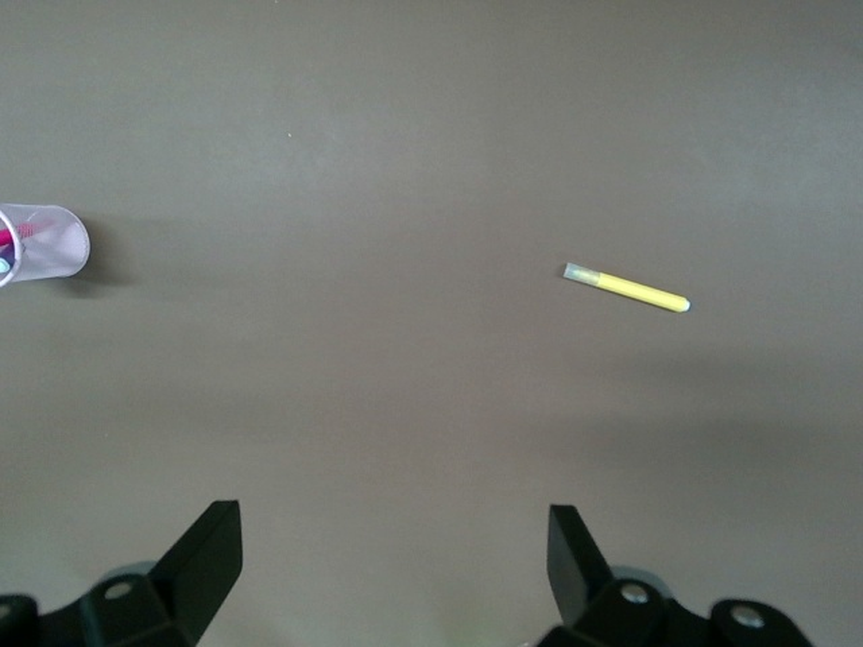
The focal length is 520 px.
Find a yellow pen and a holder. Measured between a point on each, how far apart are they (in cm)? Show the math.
Yellow pen: at (627, 289), depth ≈ 54.3 cm
Holder: at (47, 243), depth ≈ 55.6 cm
Difference in the image plane ≈ 61.9 cm
Depth difference = 55.6 - 54.3 = 1.3 cm
Total distance = √(difference in the image plane² + depth difference²) = √(61.9² + 1.3²) = 61.9 cm
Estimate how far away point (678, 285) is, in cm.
54.3
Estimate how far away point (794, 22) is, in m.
0.488
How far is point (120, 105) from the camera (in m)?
0.570
